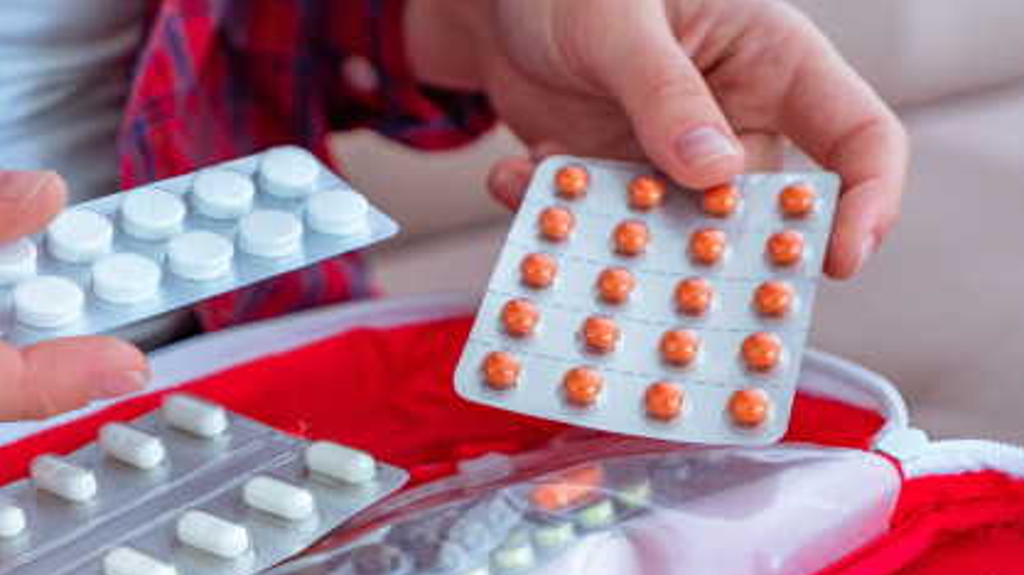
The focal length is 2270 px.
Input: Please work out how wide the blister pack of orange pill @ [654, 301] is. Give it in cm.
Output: 5.3 centimetres
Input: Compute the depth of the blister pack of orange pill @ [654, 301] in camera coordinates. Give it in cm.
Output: 43.4 centimetres
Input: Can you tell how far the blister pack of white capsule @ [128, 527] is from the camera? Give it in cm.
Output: 38.2 centimetres
